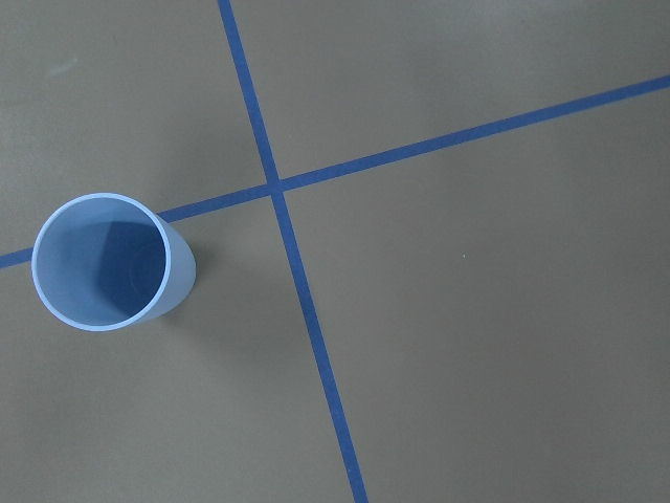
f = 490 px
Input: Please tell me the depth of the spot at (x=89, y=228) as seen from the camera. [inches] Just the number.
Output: 12.4
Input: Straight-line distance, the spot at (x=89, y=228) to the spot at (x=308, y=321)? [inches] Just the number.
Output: 6.6
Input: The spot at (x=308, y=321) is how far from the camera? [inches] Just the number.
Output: 15.0
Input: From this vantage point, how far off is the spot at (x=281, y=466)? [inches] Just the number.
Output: 14.6
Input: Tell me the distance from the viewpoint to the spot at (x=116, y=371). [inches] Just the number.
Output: 14.8
